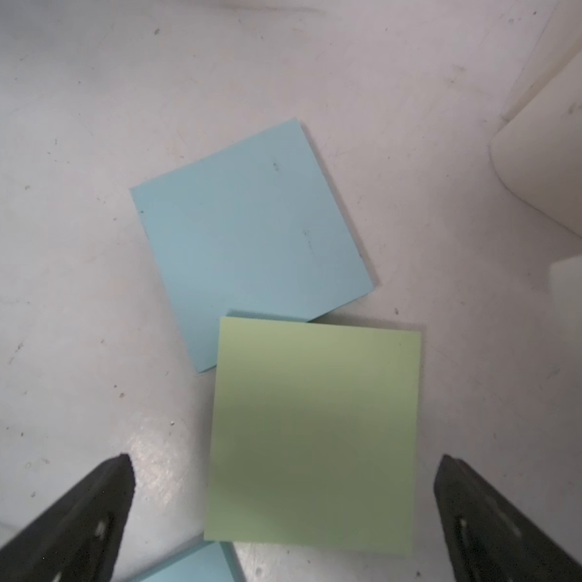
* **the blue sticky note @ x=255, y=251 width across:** 7.5 cm
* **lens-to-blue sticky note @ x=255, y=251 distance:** 13.1 cm
